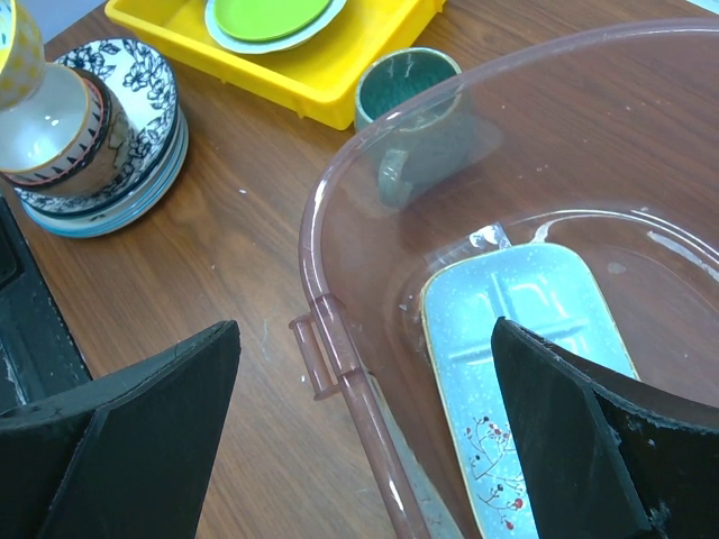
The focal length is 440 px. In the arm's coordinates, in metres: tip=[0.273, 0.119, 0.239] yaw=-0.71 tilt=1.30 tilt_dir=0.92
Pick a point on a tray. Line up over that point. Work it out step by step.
Tray: at (537, 285)
Spot straight below the gripper: (420, 412)
Error right in the image ≈ 0.099 m
Error up in the image ≈ 0.095 m
Image right, in the arm's axes = (cos(yaw), sin(yaw)) = (cos(-0.71), sin(-0.71)) = (0.758, -0.652)
Image up, in the arm's axes = (-sin(yaw), cos(yaw)) = (0.652, 0.758)
Move = error right · image right + error up · image up = 0.099 · (0.758, -0.652) + 0.095 · (0.652, 0.758) = (0.137, 0.007) m
Target = tip + move = (0.273, 0.119) + (0.137, 0.007) = (0.410, 0.126) m
Length of the move = √(0.137² + 0.007²) = 0.137 m
Already lined up (within 0.02 m)? 0.137 ≥ 0.02, so no
